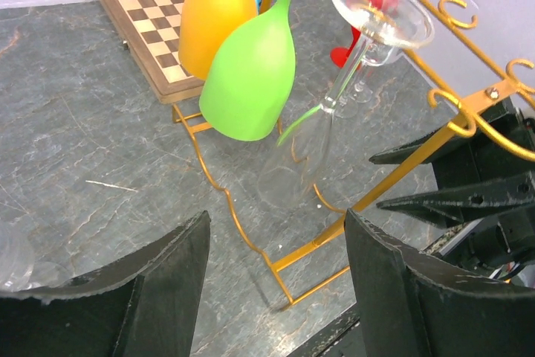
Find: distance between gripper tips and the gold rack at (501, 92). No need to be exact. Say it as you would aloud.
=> seventeen centimetres
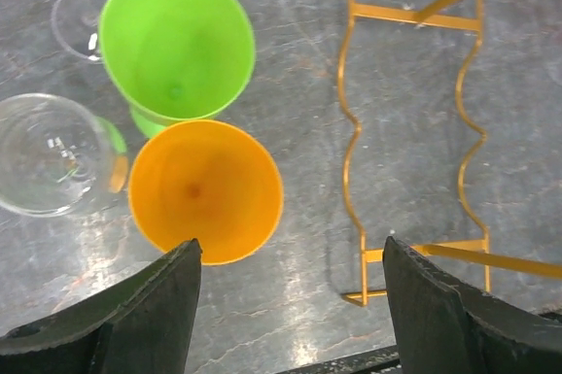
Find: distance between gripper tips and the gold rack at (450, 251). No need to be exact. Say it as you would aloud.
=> twenty-eight centimetres
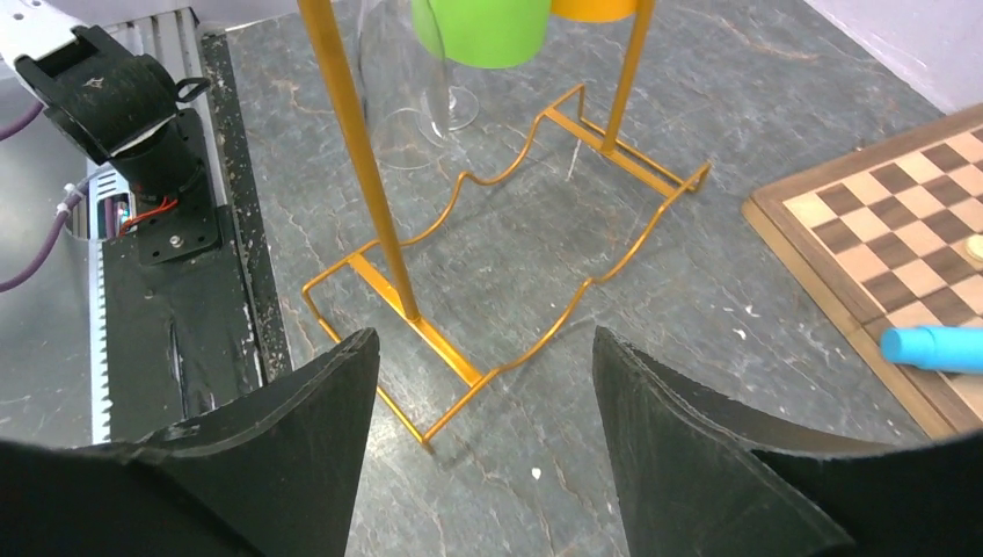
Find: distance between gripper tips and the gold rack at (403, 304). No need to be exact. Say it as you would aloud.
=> twenty centimetres
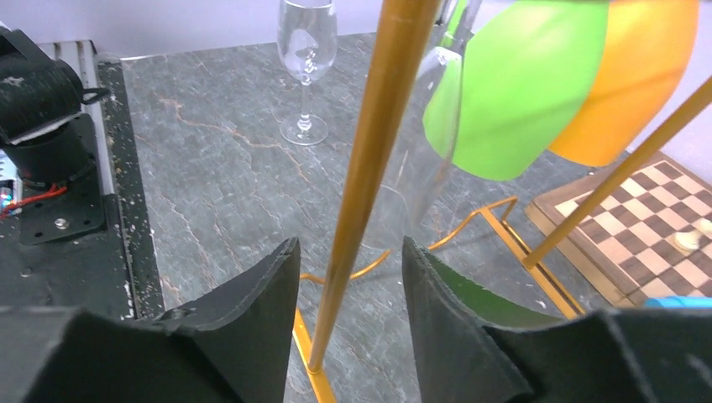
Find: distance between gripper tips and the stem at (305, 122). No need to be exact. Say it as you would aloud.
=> forty centimetres
